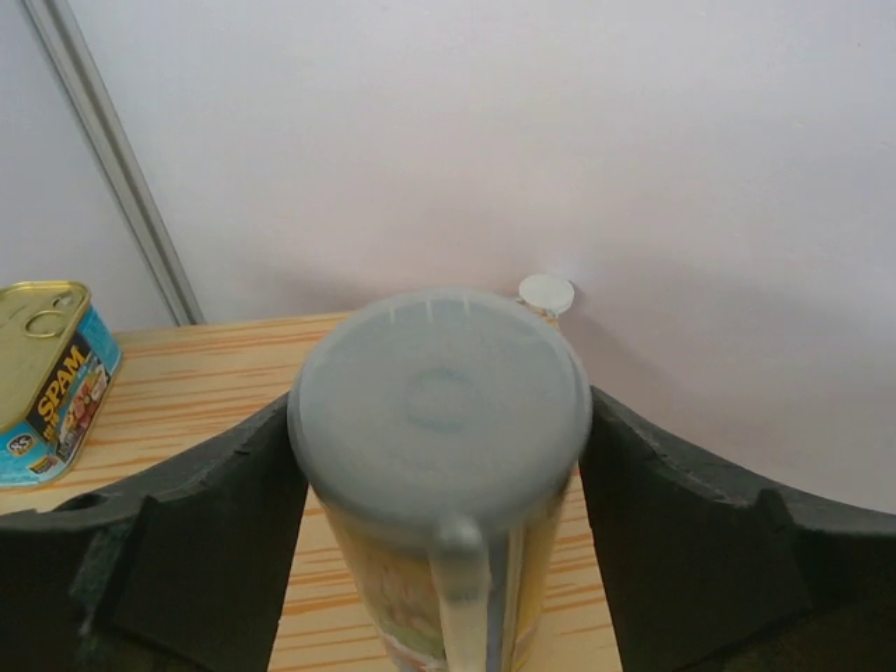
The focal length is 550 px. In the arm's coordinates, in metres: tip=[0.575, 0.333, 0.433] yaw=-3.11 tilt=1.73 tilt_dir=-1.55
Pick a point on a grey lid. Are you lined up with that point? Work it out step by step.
Grey lid: at (440, 406)
Spot straight below the gripper: (445, 397)
Offset right in the picture ~ -0.001 m
Offset up in the picture ~ -0.025 m
Picture right, in the arm's axes = (cos(yaw), sin(yaw)) = (cos(-3.11), sin(-3.11)) = (-1.000, -0.032)
Picture up, in the arm's axes = (-sin(yaw), cos(yaw)) = (0.032, -1.000)
Move = offset right * picture right + offset up * picture up = -0.001 * (-1.000, -0.032) + (-0.025) * (0.032, -1.000) = (0.000, 0.025) m
Goal = tip + move = (0.575, 0.333) + (0.000, 0.025) = (0.575, 0.358) m
Length of the move = sqrt(0.000**2 + 0.025**2) = 0.025 m
Lined up (within 0.02 m)? 0.025 >= 0.02, so no
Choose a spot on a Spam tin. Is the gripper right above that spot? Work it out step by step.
Spam tin: at (49, 371)
Spot straight below the gripper: (445, 397)
Offset right in the picture ~ -0.190 m
Offset up in the picture ~ 0.083 m
Picture right, in the arm's axes = (cos(yaw), sin(yaw)) = (cos(-3.11), sin(-3.11)) = (-1.000, -0.032)
Picture up, in the arm's axes = (-sin(yaw), cos(yaw)) = (0.032, -1.000)
Move = offset right * picture right + offset up * picture up = -0.190 * (-1.000, -0.032) + 0.083 * (0.032, -1.000) = (0.193, -0.077) m
Goal = tip + move = (0.575, 0.333) + (0.193, -0.077) = (0.768, 0.256) m
Length of the move = sqrt(0.193**2 + (-0.077)**2) = 0.208 m
Lined up (within 0.02 m)? 0.208 >= 0.02, so no
